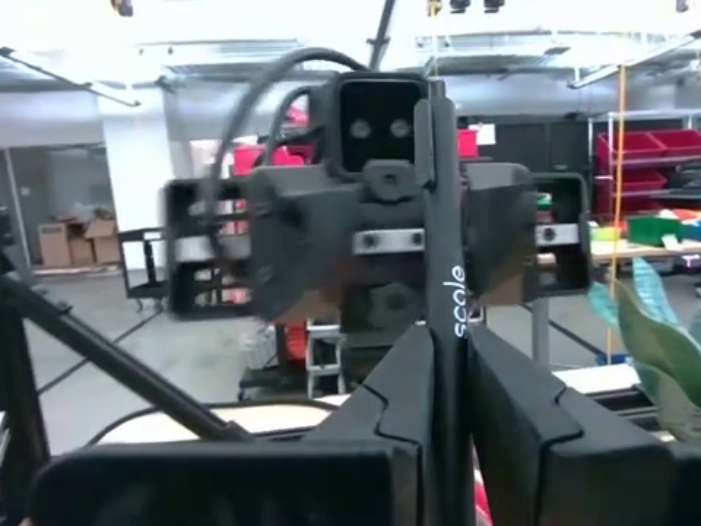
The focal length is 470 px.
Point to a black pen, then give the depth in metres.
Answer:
(441,219), 0.110 metres

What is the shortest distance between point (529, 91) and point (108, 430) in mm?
5024

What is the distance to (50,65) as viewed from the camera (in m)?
4.627

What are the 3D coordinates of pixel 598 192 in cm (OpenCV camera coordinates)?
(221.5, -63.4, 400.6)

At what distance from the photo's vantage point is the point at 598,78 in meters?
4.588

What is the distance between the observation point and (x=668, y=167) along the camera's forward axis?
3873mm

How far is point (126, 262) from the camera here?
16.259 feet

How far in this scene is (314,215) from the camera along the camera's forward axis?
17.6cm

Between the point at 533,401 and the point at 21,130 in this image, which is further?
the point at 21,130

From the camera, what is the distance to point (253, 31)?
4236 mm

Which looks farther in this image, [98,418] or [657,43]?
[657,43]

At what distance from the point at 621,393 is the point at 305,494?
0.637 m

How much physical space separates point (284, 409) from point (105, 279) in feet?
18.102

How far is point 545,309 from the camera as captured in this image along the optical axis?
243.9 cm

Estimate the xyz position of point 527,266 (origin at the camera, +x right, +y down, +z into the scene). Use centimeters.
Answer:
(6.8, 0.1, 17.5)

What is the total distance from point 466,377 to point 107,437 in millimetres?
624

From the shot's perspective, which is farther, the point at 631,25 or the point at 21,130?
the point at 21,130

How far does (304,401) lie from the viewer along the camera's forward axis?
0.672 metres
